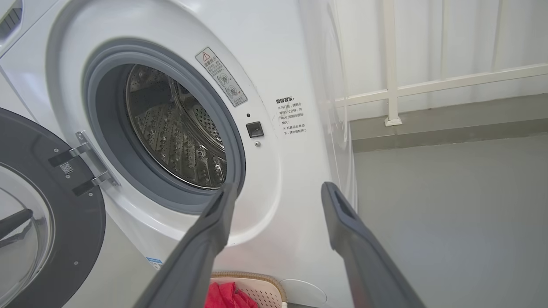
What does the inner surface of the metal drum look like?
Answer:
It is shiny metal dotted with many small holes.
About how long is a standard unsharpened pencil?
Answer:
About 19 centimetres
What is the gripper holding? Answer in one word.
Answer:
Nothing
What's the distance between the white railing at (389, 60) and the surface at (195, 191)?
Answer:
916 mm
For this image, is the surface at (399, 213) less than 380 mm away from the camera?
Answer:
No
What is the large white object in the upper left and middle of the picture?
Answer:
It is a front-loading washing machine with its door open.
